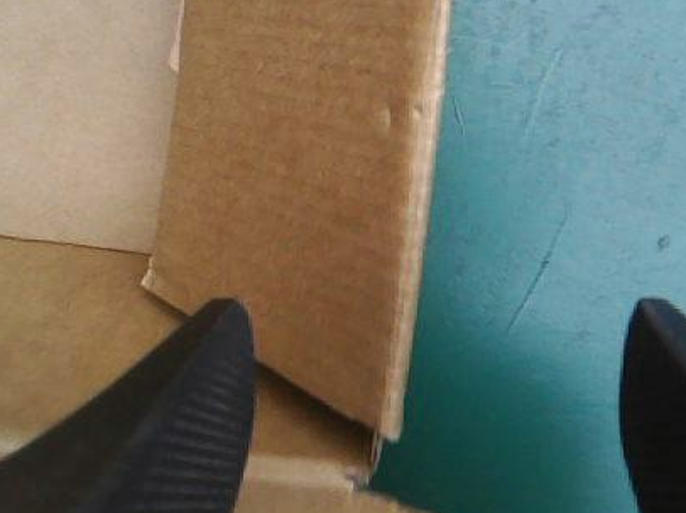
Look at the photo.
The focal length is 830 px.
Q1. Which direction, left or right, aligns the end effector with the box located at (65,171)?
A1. Left.

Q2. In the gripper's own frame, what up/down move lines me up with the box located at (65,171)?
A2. Down by 26 mm.

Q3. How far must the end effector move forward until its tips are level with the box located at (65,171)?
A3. 133 mm.

